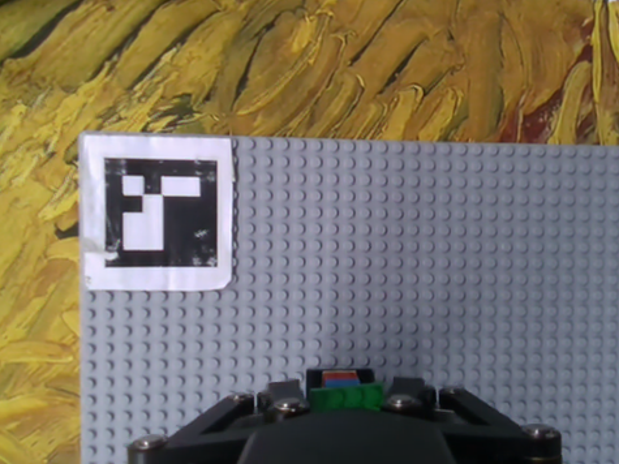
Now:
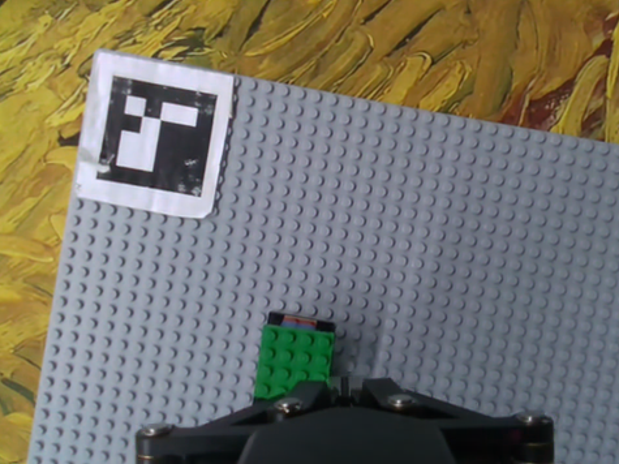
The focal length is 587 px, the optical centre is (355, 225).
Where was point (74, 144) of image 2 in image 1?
[74, 234]
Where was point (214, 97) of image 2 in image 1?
[214, 162]
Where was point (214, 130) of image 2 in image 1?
[219, 197]
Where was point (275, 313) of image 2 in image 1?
[312, 370]
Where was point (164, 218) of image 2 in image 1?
[183, 295]
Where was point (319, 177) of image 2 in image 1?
[333, 226]
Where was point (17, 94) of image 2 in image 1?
[2, 192]
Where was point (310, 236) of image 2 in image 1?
[334, 286]
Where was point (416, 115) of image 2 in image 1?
[418, 148]
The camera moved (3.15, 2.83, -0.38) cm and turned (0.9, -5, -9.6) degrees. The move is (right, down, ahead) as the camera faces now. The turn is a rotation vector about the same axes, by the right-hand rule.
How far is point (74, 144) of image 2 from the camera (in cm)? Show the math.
In image 1: (74, 234)
Lens distortion: small
With the camera's turn undone = (74, 234) rotated by (-0.9, 5, 9.6) degrees = (136, 202)
Parallax in x = 136 - 74 = 62 px
Pixels from centre = 136 - 355 = -219 px
Depth = (focal length * move right - pixels from centre * move ahead) / parallax = (587 * 3.15 - (-219) * (-0.38)) / 62 = (1849.05 - 83.22) / 62 = 1765.83 / 62 = 28.5 cm
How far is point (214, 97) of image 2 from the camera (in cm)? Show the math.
In image 1: (214, 162)
Lens distortion: small
With the camera's turn undone = (214, 162) rotated by (-0.9, 5, 9.6) degrees = (279, 154)
Parallax in x = 279 - 214 = 65 px
Pixels from centre = 279 - 355 = -76 px
Depth = (focal length * move right - pixels from centre * move ahead) / parallax = (587 * 3.15 - (-76) * (-0.38)) / 65 = (1849.05 - 28.88) / 65 = 1820.17 / 65 = 28.0 cm
